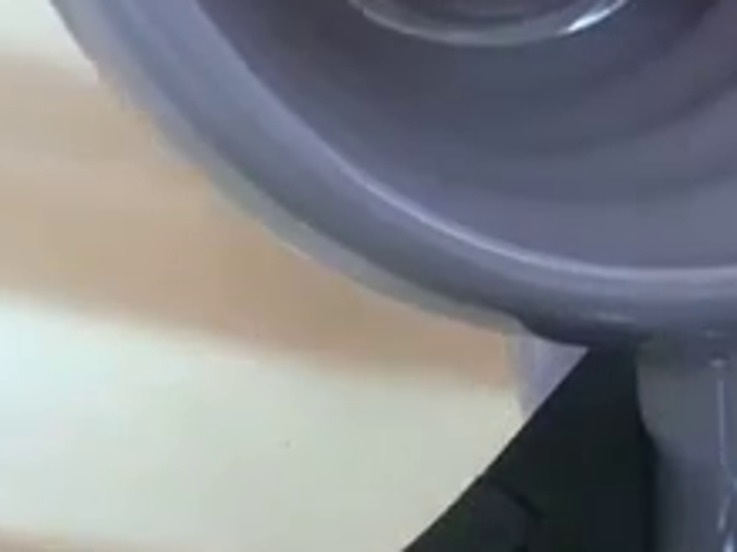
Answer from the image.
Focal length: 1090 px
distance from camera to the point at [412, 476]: 0.20 m.
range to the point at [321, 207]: 0.07 m.
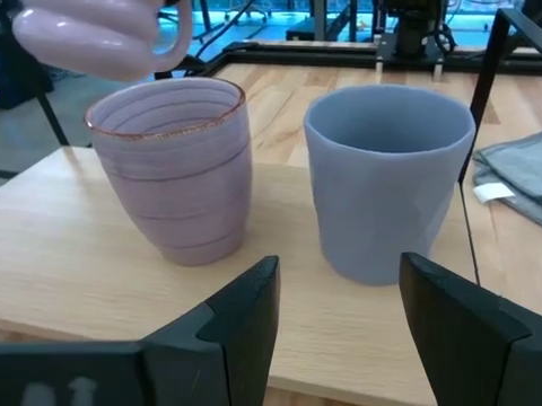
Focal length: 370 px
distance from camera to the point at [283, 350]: 0.20 m.
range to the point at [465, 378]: 0.07 m.
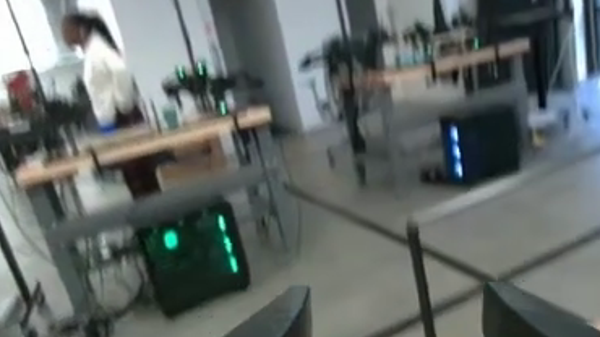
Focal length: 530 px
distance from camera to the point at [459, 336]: 1.89 m.
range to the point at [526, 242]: 2.52 m.
